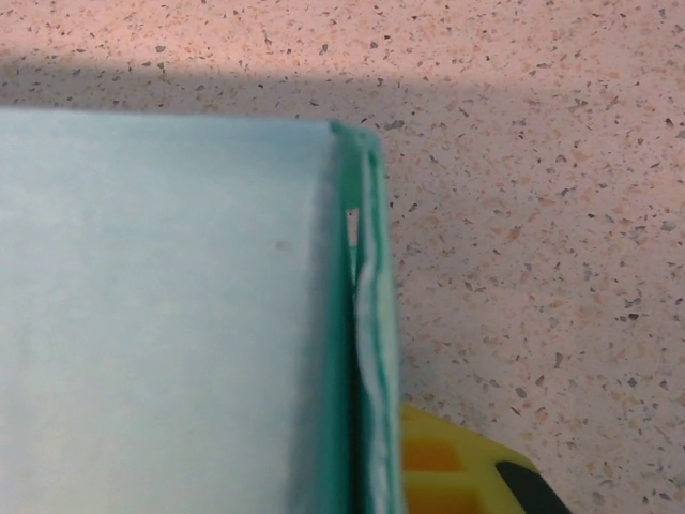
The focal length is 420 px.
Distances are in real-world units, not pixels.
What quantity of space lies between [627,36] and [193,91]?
0.17m

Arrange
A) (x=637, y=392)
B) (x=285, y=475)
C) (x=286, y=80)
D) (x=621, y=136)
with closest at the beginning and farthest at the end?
(x=285, y=475) < (x=637, y=392) < (x=621, y=136) < (x=286, y=80)

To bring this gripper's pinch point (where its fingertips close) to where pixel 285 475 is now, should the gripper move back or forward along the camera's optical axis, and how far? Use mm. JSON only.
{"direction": "back", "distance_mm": 31}

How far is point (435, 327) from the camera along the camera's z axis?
13.6 cm

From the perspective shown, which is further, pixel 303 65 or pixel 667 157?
pixel 303 65

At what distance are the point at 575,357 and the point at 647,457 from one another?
33 mm

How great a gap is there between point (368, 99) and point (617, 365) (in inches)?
4.95

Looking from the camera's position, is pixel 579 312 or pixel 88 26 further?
pixel 88 26

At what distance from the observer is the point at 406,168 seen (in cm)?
15.3

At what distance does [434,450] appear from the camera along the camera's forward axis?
7.1cm

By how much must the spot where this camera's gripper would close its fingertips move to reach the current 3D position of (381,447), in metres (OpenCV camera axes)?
(0.005, -0.004, -0.024)

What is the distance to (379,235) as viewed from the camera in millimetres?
144

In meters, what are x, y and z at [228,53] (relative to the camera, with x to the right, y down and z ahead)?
(-0.049, -0.088, 0.176)

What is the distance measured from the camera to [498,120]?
0.15 m

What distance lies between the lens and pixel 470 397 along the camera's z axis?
12.9 cm

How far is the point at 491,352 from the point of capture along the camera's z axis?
0.13 meters

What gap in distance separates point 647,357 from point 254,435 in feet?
0.40

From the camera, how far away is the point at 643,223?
0.14m

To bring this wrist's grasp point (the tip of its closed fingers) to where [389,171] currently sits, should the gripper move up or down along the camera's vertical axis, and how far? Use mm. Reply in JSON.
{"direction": "up", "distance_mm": 67}

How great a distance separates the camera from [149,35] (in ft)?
0.60

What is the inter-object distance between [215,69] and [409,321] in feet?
0.43

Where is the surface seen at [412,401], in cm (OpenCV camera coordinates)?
(2.1, 4.4, 13.1)

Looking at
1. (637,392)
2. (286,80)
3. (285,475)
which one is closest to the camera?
(285,475)

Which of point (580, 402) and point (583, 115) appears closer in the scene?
point (580, 402)

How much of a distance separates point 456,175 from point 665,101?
0.264 ft

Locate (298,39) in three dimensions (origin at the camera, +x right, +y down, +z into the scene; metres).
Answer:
(-0.019, -0.093, 0.174)

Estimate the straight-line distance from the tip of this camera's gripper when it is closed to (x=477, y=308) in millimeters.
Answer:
63
